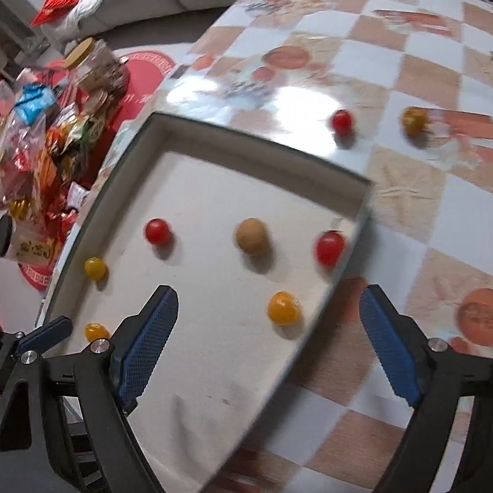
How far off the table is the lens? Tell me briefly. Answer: The camera is 19 cm above the table.
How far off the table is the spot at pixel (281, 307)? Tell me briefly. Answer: Measured up from the table, the spot at pixel (281, 307) is at 2 cm.
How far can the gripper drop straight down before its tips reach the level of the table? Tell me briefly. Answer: The tool tip's height over the table is 6 cm.
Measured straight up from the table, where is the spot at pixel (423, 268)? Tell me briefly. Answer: Relative to the table, the height of the spot at pixel (423, 268) is 0 cm.
